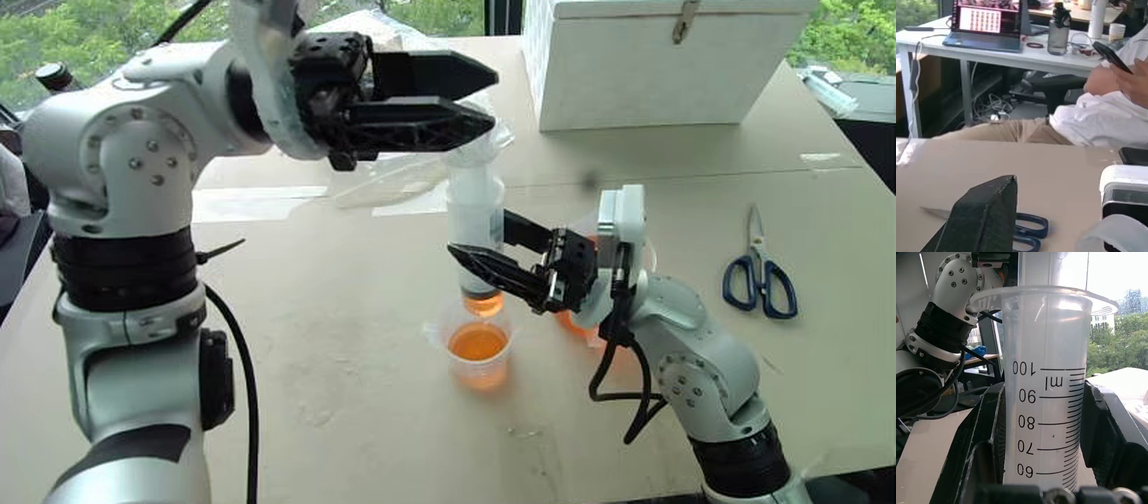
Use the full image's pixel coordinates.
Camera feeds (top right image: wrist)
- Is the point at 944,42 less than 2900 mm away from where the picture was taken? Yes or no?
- yes
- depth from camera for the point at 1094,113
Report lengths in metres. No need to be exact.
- Its depth is about 1.10 m.
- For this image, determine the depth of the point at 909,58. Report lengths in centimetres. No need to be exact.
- About 167 cm from the camera.
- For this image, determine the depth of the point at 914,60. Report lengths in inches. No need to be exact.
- The depth is 66 in.
